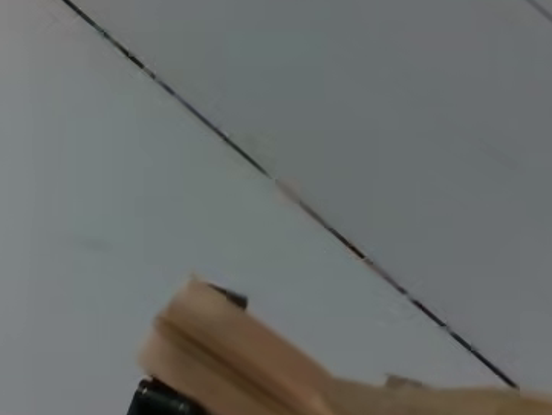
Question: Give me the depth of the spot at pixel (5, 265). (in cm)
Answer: Depth: 81 centimeters.

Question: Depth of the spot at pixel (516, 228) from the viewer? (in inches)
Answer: I'd estimate 28 inches.

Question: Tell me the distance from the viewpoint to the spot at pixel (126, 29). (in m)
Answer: Depth: 0.87 meters.

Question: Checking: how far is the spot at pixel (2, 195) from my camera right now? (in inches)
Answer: Maybe 33 inches.

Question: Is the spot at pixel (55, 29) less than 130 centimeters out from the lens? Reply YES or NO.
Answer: YES.

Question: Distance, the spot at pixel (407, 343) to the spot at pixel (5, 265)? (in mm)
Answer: Close to 378 millimeters.

